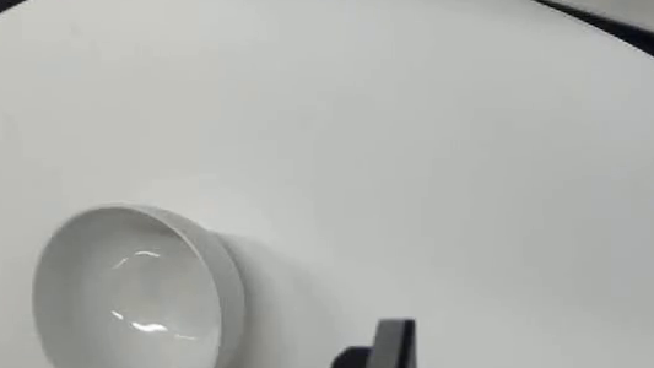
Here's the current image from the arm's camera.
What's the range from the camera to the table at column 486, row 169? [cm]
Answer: 56.2 cm.
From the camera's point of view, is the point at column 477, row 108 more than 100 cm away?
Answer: No.
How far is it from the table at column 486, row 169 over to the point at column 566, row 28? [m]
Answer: 0.105 m.
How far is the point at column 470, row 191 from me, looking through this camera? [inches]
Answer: 22.3 in.
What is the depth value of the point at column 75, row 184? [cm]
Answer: 70.3 cm.
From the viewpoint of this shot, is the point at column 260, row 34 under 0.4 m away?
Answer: No.
